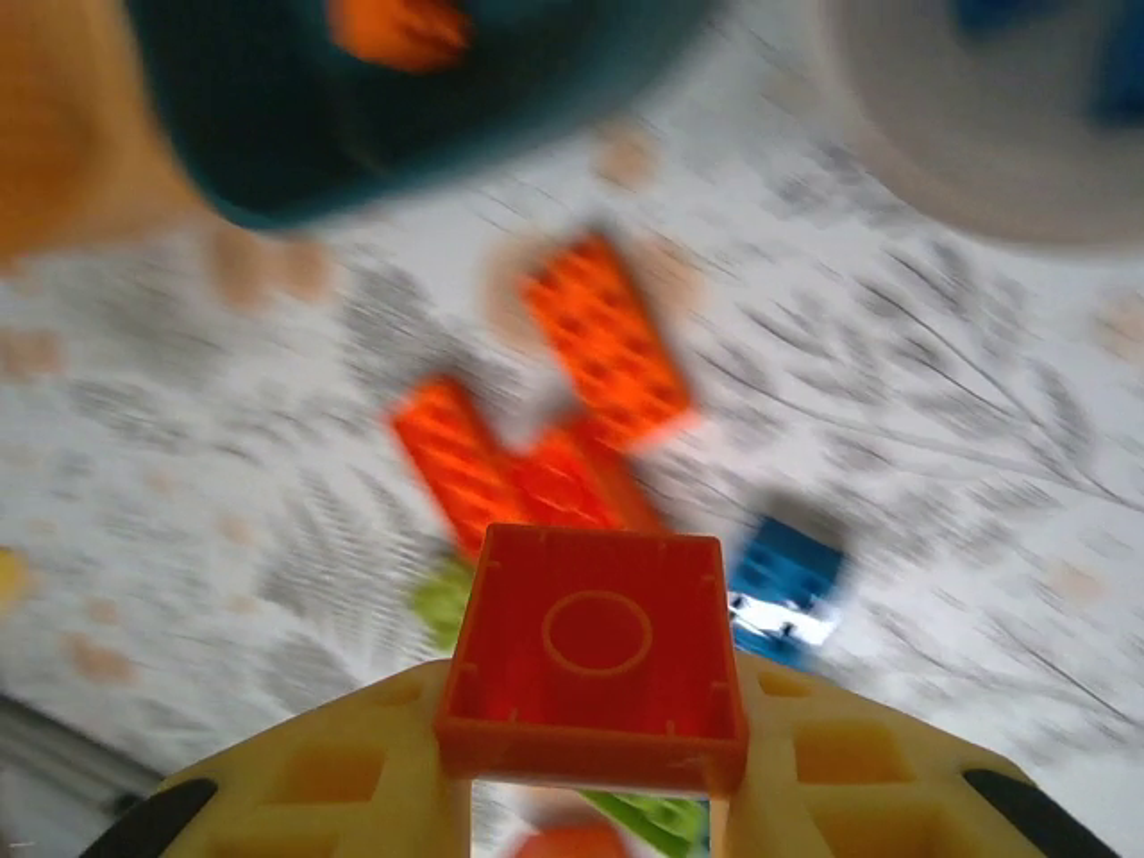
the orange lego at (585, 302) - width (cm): 3
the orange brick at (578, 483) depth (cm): 22
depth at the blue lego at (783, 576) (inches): 8
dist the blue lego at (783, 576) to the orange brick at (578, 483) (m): 0.07
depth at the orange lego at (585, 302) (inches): 8
